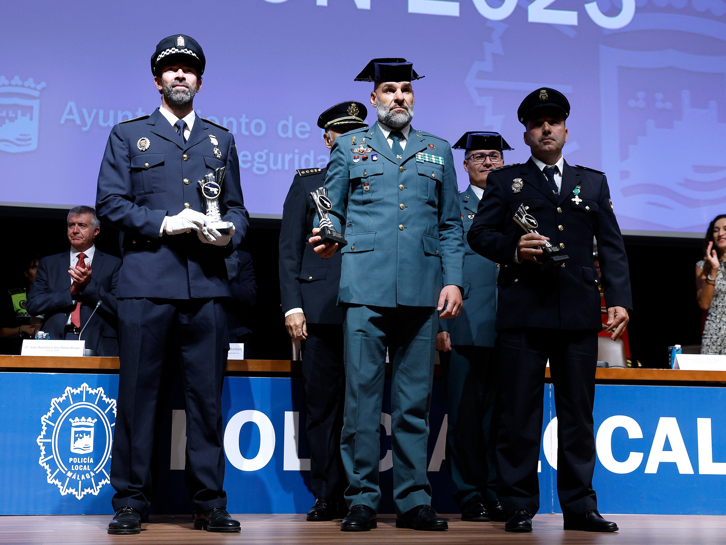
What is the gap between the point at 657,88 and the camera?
5.31 metres

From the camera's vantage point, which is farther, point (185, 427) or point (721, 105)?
point (721, 105)

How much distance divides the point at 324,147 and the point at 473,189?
1690mm

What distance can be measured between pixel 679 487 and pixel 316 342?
186 cm

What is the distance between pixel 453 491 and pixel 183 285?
164cm

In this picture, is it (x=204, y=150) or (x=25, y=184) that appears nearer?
(x=204, y=150)

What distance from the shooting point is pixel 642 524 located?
3.01m

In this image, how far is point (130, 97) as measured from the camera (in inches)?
192

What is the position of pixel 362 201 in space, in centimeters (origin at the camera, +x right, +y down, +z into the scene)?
(0, -26, 280)

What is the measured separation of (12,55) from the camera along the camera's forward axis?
4.78 meters

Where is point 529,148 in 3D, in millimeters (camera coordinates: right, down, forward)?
(1135, -843, 5147)

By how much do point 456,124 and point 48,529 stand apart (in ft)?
11.8

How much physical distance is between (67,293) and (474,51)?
10.1 feet

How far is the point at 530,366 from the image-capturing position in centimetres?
278

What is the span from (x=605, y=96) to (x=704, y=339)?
73.3 inches

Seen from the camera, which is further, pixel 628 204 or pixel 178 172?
pixel 628 204

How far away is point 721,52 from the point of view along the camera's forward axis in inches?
214

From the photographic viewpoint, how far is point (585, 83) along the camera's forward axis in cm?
525

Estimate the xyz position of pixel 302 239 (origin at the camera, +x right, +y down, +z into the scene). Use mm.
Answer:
(-258, -140, 3241)

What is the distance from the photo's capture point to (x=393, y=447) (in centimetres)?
268

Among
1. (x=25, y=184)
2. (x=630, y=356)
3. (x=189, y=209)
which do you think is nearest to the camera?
(x=189, y=209)

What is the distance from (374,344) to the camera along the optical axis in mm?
2697

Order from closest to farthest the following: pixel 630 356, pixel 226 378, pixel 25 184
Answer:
pixel 226 378 → pixel 25 184 → pixel 630 356
